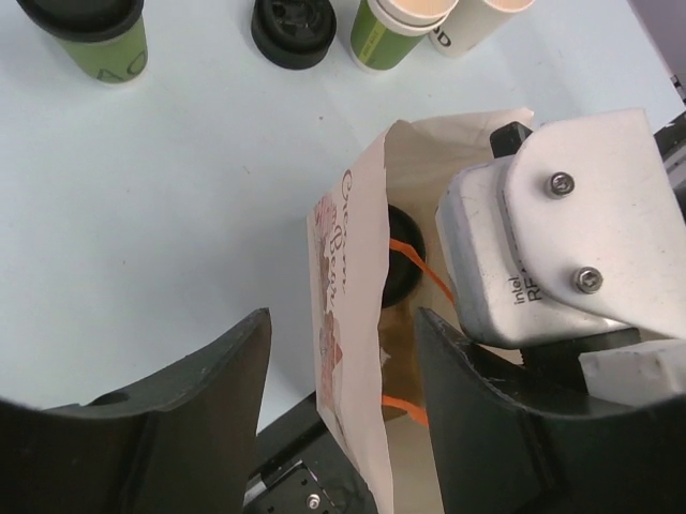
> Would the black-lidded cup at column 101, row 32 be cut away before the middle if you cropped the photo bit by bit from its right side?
No.
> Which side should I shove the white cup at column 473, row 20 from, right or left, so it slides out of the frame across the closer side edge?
Left.
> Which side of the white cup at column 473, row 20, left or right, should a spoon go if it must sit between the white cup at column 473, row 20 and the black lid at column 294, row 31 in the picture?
Left.
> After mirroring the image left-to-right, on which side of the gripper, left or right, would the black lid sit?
Right.
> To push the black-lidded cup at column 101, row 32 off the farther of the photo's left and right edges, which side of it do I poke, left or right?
Left.
